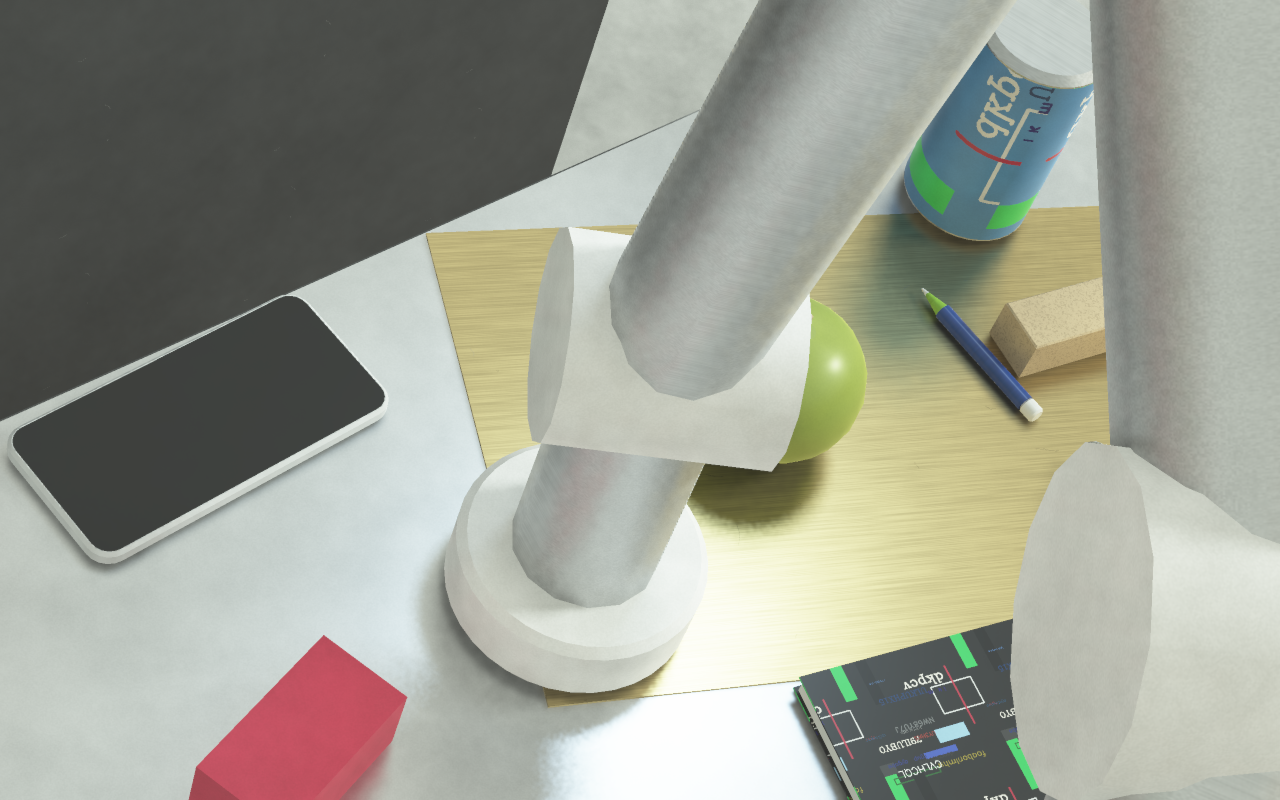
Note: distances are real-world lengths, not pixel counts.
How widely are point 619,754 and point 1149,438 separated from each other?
1.765 feet

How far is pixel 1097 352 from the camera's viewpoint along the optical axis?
1.283m

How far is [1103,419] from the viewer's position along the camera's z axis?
4.139ft

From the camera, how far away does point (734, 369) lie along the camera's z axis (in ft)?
3.084

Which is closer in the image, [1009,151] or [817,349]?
[817,349]

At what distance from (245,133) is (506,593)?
589mm

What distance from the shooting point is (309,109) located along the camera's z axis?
5.271 ft

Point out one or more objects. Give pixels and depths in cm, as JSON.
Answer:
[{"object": "pen", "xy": [985, 358], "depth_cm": 125.6}, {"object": "phone", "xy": [196, 427], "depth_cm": 112.1}]

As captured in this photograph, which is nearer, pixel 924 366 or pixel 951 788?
pixel 951 788

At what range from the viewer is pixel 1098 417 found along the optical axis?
126.1cm

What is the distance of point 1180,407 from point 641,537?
0.489 meters

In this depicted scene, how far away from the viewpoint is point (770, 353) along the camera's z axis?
3.152 feet

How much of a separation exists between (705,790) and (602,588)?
0.318ft

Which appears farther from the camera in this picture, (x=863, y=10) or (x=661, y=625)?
(x=661, y=625)

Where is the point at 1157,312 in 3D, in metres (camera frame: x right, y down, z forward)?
(0.114, -0.019, 0.574)

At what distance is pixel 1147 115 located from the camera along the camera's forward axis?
56.8cm

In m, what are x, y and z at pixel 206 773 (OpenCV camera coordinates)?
(-0.166, 0.143, 0.994)

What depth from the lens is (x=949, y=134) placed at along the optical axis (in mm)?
1268
